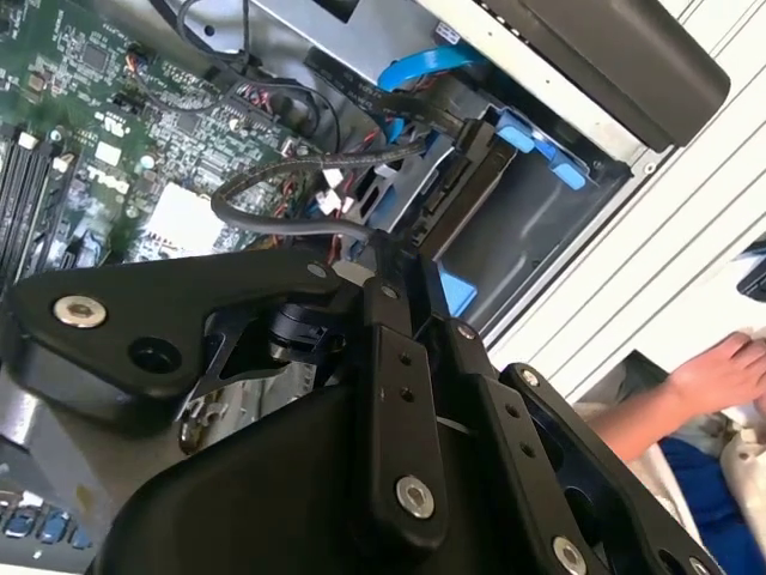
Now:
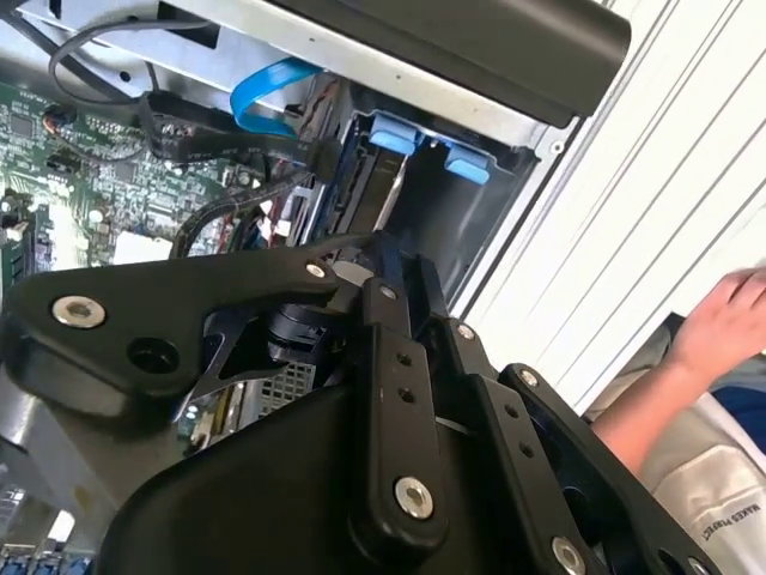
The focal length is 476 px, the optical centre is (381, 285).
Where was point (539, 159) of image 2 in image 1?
[632, 175]
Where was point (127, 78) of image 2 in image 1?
[211, 32]
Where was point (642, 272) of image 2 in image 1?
[626, 302]
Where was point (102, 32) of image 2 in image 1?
out of view
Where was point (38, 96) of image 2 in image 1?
[120, 31]
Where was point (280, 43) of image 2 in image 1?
[463, 31]
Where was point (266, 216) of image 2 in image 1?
[331, 189]
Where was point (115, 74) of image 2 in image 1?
[200, 27]
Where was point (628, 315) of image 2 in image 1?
[607, 340]
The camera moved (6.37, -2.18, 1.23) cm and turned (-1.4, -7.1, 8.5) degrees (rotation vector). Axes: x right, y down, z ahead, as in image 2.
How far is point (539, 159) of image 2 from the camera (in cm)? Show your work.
Match in image 1: (632, 175)
Lens distortion: small
Without the rotation = (632, 175) rotated by (1.4, 7.1, -8.5) degrees = (693, 110)
Shift in x = 693 - 539 = 154 px
Pixels from centre = 693 - 381 = 312 px
Depth = (focal length * move right - pixels from centre * move ahead) / shift = (476 * 6.37 - 312 * 1.23) / 154 = (3032.12 - 383.76) / 154 = 2648.36 / 154 = 17.2 cm
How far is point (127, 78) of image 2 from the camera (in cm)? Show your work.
Match in image 1: (211, 32)
Lens distortion: small
Without the rotation = (211, 32) rotated by (1.4, 7.1, -8.5) degrees = (238, 50)
Shift in x = 238 - 127 = 111 px
Pixels from centre = 238 - 381 = -143 px
Depth = (focal length * move right - pixels from centre * move ahead) / shift = (476 * 6.37 - (-143) * 1.23) / 111 = (3032.12 - (-175.89)) / 111 = 3208.01 / 111 = 28.9 cm
